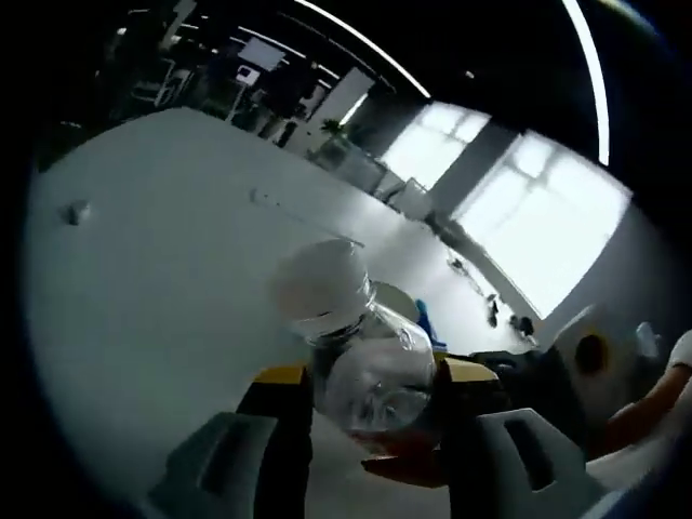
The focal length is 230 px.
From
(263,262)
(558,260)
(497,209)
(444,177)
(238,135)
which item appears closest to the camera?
(263,262)

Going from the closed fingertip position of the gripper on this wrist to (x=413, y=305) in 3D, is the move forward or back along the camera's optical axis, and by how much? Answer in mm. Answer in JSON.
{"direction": "forward", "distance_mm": 129}

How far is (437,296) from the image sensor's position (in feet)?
2.087

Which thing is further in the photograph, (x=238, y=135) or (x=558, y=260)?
(x=558, y=260)

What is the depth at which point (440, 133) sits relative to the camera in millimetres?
3370

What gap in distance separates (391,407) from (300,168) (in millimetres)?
842

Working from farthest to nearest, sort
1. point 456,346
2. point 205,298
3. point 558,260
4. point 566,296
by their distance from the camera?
point 558,260 → point 566,296 → point 456,346 → point 205,298

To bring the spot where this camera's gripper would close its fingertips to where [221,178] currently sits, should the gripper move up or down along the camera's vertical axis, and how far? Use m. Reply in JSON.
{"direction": "up", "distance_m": 0.225}

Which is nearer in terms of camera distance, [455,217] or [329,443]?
[329,443]

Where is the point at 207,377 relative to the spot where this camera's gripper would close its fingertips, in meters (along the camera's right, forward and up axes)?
(-0.130, 0.012, -0.040)

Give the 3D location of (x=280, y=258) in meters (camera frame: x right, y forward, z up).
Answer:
(-0.130, 0.320, 0.012)

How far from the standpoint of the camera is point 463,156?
9.457ft

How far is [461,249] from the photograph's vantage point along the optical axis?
2.571m

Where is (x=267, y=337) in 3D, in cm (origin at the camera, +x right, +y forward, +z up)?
(-10.4, 21.0, -7.2)

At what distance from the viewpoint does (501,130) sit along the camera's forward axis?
8.065 ft

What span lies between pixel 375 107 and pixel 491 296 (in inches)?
223.84

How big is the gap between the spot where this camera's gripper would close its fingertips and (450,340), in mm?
411

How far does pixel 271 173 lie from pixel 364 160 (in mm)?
1697

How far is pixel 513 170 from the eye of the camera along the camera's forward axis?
2291 millimetres

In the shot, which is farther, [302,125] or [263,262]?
[302,125]

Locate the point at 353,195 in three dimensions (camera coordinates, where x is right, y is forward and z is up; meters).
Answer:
(-0.068, 0.931, 0.302)

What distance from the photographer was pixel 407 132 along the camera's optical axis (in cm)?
399.0

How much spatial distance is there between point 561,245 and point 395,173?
307.1cm

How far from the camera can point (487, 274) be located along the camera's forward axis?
2.275 m

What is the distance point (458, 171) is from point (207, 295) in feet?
11.030

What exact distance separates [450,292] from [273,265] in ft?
2.024

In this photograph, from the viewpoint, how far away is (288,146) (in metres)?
2.525
